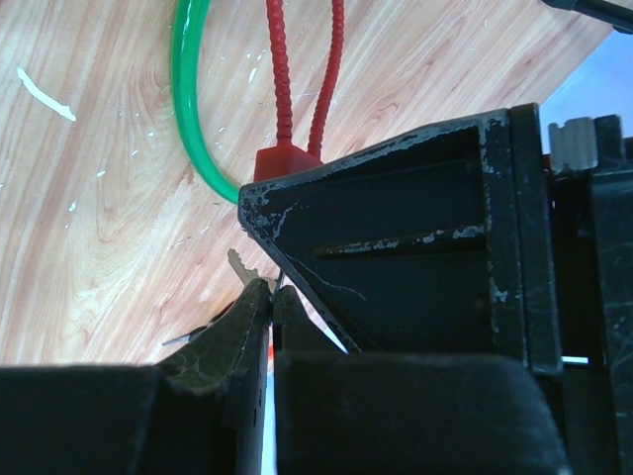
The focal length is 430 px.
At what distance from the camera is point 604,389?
79 millimetres

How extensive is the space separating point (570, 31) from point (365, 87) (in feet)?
0.970

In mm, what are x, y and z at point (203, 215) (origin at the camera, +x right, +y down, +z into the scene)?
(-84, -17, 310)

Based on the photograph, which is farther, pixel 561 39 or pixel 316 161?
pixel 561 39

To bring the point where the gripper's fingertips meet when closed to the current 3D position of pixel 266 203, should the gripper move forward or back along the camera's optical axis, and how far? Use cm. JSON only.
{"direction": "back", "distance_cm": 2.1}

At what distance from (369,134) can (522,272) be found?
1.011 feet

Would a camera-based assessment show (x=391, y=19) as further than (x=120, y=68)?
Yes

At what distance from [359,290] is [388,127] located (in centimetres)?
29.8

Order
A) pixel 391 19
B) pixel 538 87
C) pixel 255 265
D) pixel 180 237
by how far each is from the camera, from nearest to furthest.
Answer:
pixel 391 19 < pixel 180 237 < pixel 255 265 < pixel 538 87

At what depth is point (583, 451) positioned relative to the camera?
81mm

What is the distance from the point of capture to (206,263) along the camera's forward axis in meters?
0.367

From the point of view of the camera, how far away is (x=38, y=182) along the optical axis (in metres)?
0.204

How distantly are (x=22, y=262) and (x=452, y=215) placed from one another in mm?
246

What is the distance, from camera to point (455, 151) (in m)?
0.096

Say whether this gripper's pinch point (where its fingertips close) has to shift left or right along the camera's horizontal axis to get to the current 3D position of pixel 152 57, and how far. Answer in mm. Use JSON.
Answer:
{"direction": "left", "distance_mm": 61}

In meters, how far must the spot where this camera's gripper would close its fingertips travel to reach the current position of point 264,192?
0.037

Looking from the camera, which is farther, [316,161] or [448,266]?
[316,161]

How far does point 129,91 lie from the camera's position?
0.649 feet

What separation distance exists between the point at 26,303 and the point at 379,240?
0.263 metres

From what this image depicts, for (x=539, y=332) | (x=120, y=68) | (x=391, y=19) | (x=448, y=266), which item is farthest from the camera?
(x=391, y=19)

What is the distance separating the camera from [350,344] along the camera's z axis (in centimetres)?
10.5

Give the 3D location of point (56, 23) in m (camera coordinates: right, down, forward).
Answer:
(-0.101, -0.083, 0.157)

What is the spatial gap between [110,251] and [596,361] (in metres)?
0.273

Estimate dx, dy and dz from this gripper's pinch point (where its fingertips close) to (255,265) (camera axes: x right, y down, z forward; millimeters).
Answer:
(-47, 11, 280)

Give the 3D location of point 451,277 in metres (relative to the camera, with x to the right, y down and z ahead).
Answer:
(0.030, 0.009, 0.098)

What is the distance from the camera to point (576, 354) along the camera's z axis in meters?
0.084

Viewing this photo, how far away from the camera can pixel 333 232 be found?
11.5 cm
